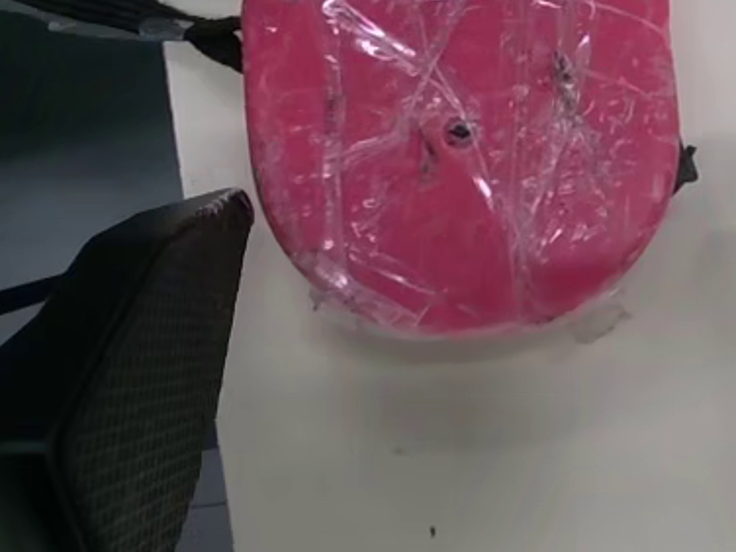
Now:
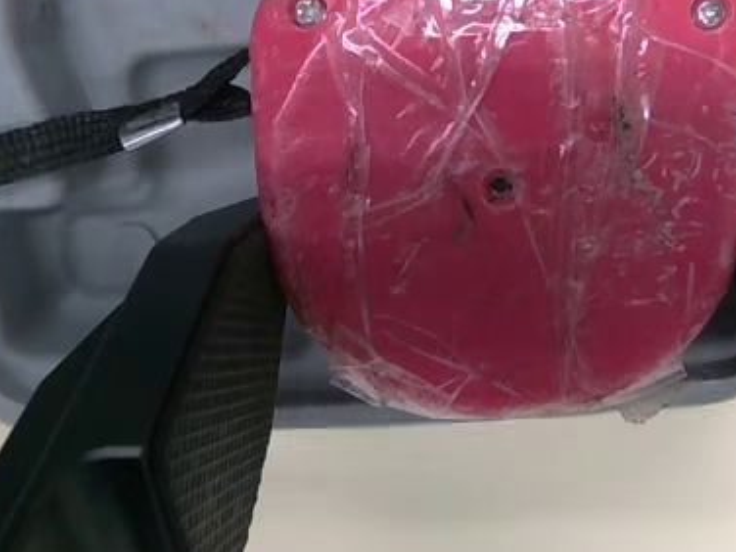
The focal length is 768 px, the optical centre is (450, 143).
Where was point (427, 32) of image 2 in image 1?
moved
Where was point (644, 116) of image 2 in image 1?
moved
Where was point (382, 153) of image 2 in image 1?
moved
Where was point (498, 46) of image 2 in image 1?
moved
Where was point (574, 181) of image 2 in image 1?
moved
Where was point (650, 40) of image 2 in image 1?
moved
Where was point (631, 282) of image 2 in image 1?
moved
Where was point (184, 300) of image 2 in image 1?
on the gripper
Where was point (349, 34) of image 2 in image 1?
moved
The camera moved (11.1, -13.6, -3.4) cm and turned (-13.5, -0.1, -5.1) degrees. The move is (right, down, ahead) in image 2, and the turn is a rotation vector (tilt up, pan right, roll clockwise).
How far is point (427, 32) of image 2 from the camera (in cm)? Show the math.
In image 1: it moved, so can't triangulate
Depth ≈ 8.4 cm
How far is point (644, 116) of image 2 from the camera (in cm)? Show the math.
In image 1: it moved, so can't triangulate
Depth ≈ 8.5 cm
